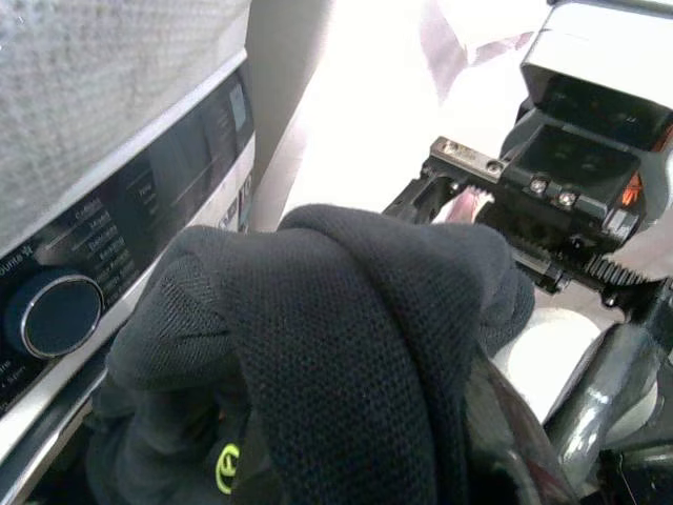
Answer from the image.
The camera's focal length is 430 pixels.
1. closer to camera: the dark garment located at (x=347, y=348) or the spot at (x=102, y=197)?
The dark garment located at (x=347, y=348).
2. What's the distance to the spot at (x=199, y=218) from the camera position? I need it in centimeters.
38.1 centimeters.
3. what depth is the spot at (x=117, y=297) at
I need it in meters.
0.293 meters.
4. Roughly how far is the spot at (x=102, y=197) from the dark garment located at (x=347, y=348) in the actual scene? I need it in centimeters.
23.6 centimeters.
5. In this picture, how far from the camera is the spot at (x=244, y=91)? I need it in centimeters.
38.6 centimeters.
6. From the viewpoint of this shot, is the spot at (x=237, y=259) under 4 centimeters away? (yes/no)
No.
